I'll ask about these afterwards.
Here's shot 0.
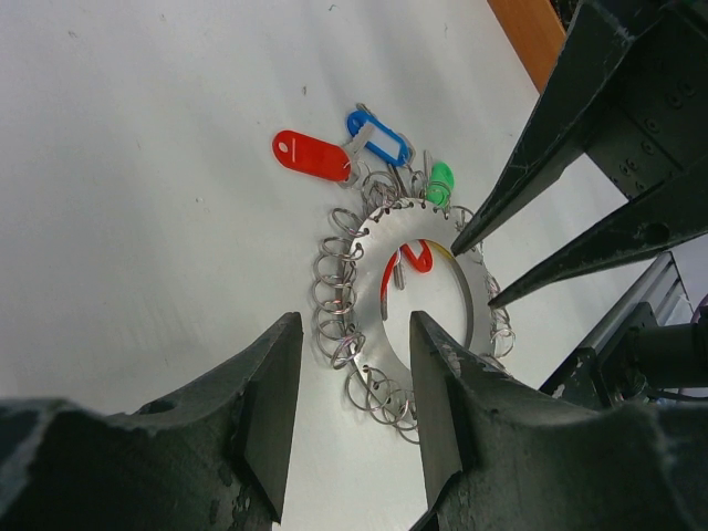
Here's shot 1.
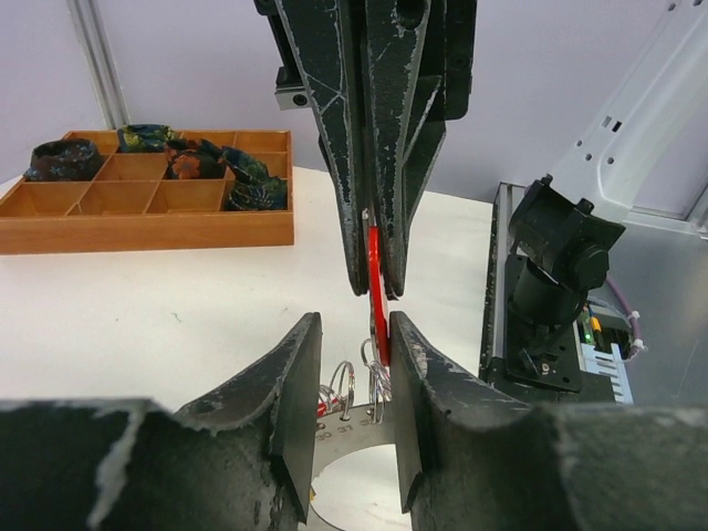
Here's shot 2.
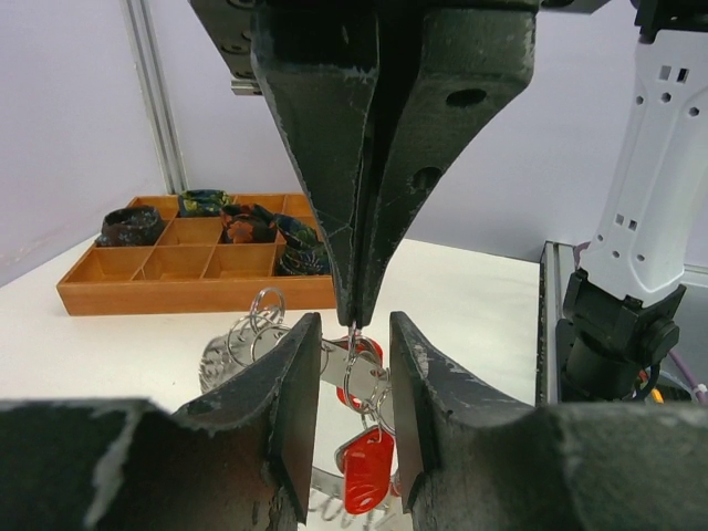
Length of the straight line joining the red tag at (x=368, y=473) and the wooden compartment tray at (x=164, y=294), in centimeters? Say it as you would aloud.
Forty-three centimetres
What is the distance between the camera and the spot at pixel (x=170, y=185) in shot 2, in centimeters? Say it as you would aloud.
Eighty-nine centimetres
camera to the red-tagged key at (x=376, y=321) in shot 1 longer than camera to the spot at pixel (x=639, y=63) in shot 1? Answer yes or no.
No
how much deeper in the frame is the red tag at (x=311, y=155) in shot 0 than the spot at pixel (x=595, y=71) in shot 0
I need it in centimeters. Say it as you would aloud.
Eleven centimetres
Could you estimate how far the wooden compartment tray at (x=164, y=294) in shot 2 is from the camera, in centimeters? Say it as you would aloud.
Fifty-three centimetres
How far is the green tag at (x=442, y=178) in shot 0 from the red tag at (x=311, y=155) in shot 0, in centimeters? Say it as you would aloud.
Eleven centimetres
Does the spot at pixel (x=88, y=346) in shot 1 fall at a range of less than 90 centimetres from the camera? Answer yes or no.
Yes
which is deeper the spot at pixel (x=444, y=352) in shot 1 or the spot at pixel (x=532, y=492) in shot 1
The spot at pixel (x=444, y=352) in shot 1
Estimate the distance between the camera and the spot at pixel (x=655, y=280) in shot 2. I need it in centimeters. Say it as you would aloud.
Thirty-three centimetres
